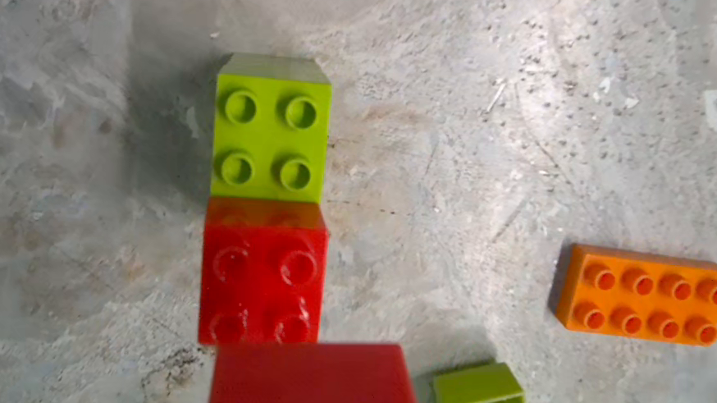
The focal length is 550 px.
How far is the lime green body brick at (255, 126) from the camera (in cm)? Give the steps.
Actual size: about 3.6 cm
Opposite edges: (213, 124), (328, 132)
Size in the image = sqrt((328 - 213)^2 + (132 - 124)^2) = 115 px
Depth = focal length * actual size / size in the image = 550 * 3.6 / 115 = 17.2 cm
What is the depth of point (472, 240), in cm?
22.6
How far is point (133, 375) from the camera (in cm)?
23.3
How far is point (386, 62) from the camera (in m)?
0.208
